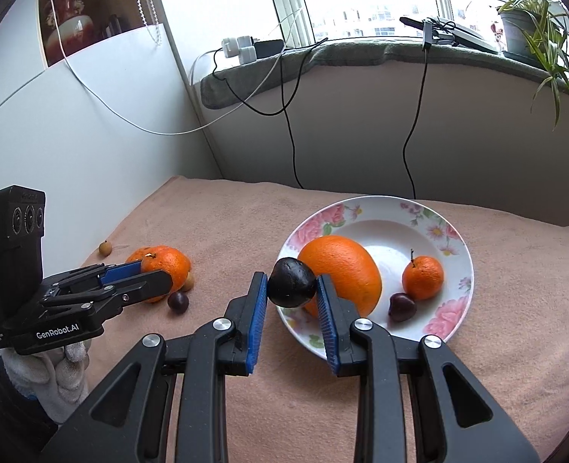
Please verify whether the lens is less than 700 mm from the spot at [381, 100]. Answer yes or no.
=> yes
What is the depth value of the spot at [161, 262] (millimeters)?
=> It's about 160 mm away.
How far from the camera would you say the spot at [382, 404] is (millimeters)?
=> I'd say 45 mm.
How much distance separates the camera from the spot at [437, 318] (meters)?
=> It's roughly 0.144 m from the lens.
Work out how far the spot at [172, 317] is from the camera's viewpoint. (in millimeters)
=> Estimated at 235 mm.
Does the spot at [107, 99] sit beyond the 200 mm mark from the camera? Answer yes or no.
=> yes
